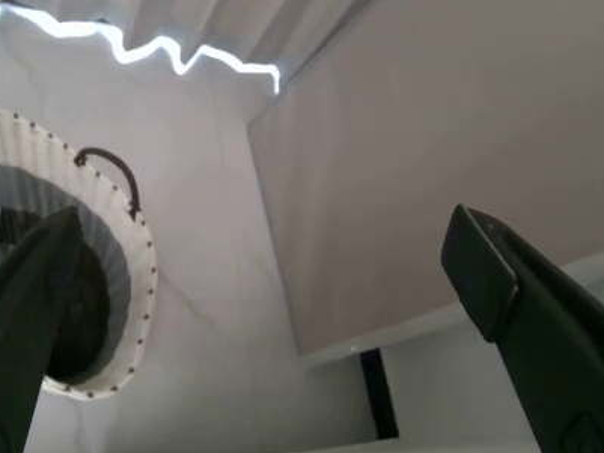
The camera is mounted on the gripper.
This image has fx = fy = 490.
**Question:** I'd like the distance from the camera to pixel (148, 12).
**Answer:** Approx. 1.39 meters.

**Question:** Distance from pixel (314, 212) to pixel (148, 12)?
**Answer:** Approx. 0.76 meters.

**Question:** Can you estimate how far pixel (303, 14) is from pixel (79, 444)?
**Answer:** Approx. 1.35 meters.

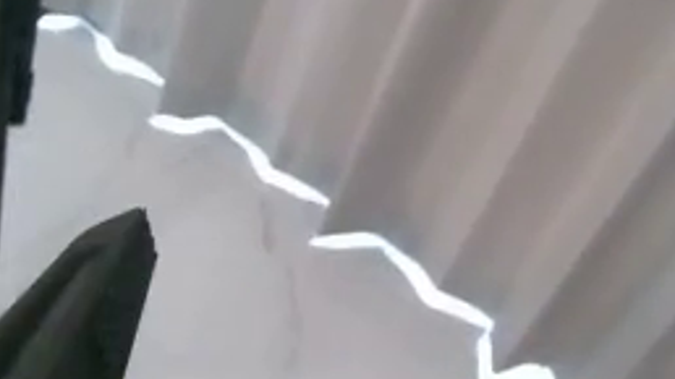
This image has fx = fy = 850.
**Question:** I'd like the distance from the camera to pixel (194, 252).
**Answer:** Approx. 1.51 meters.

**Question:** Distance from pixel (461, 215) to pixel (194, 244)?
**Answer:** Approx. 0.47 meters.

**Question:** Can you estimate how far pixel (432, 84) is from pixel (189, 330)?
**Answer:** Approx. 0.57 meters.

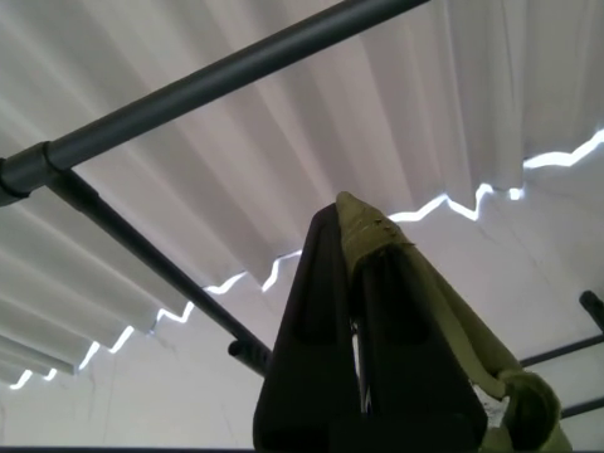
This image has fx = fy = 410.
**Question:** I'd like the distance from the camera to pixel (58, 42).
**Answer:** Approx. 0.89 meters.

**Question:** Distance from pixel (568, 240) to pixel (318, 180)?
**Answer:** Approx. 0.81 meters.

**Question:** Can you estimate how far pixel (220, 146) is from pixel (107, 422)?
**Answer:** Approx. 1.11 meters.

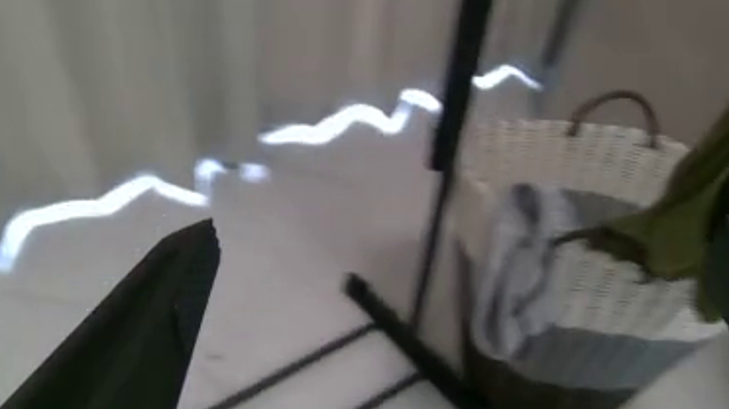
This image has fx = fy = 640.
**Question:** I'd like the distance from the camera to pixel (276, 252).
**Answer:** Approx. 1.41 meters.

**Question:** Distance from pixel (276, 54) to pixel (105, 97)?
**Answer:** Approx. 0.39 meters.

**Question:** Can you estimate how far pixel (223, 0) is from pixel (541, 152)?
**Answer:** Approx. 0.71 meters.

